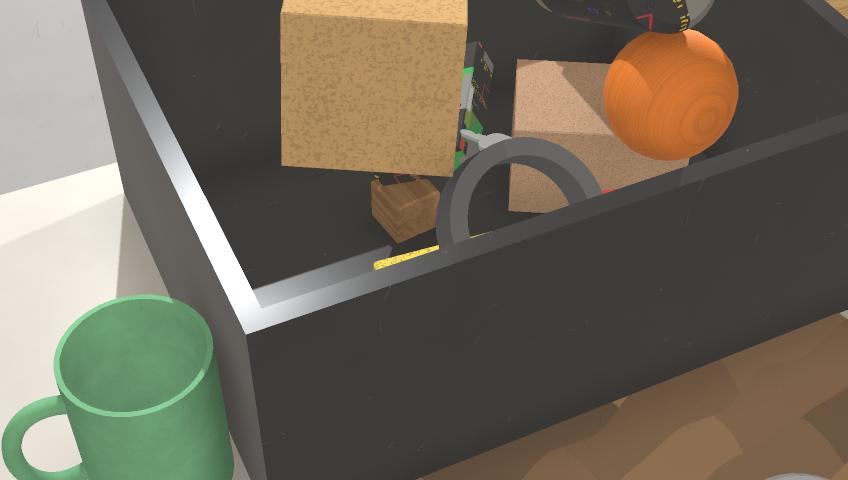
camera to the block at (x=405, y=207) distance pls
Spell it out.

eighty-one centimetres

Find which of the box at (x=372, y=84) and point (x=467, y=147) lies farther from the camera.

point (x=467, y=147)

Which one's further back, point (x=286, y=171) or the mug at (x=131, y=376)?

point (x=286, y=171)

